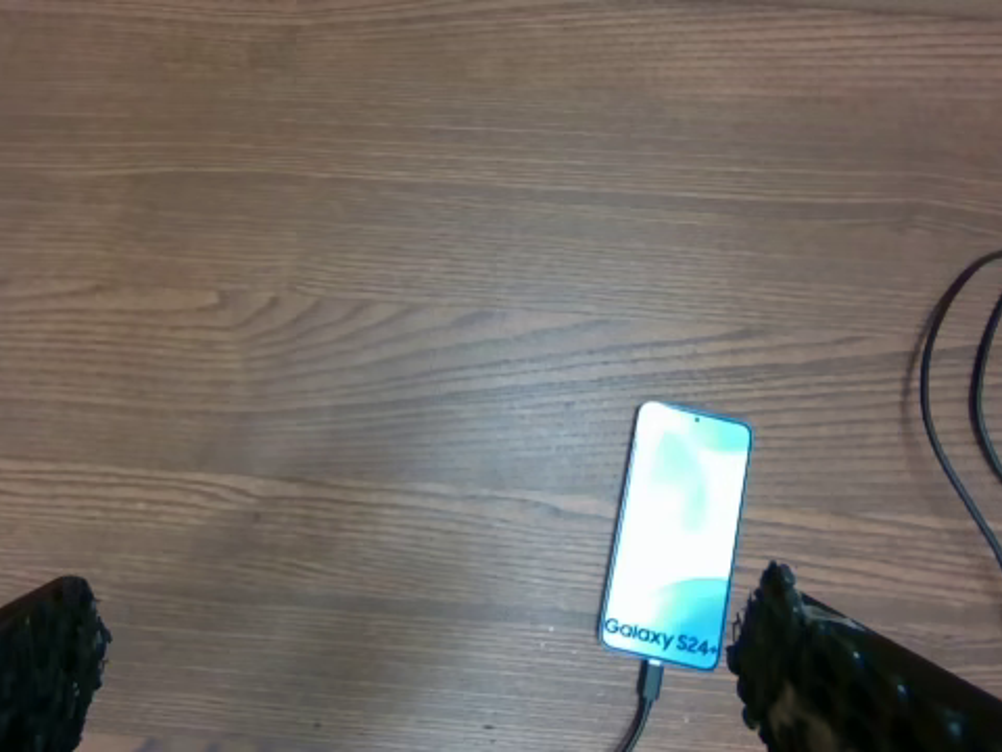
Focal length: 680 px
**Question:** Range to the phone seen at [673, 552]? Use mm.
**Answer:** ~429 millimetres

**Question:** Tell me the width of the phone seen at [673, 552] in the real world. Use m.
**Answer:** ~0.075 metres

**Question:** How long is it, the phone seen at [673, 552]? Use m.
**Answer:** ~0.158 metres

